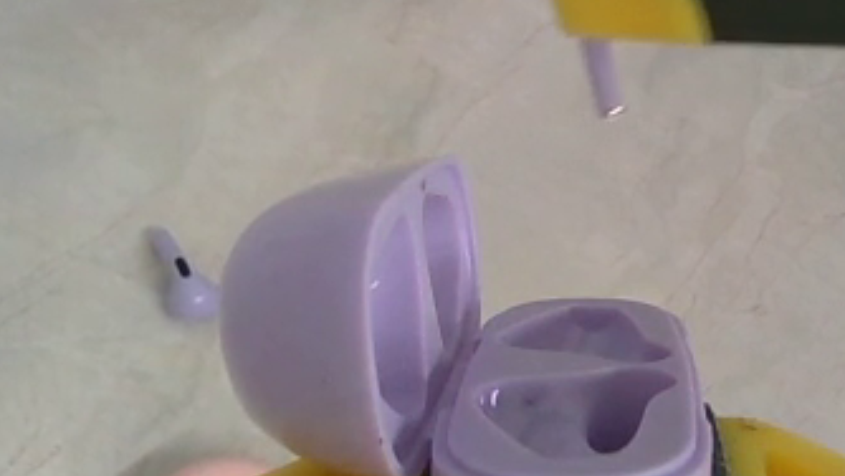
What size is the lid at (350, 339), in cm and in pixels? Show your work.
True span ≈ 2.1 cm
Edges: (350, 181), (350, 472)
Span in the image = 472 - 181 = 291 px
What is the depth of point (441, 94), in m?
0.42
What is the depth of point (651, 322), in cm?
8.8
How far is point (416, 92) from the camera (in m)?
0.41
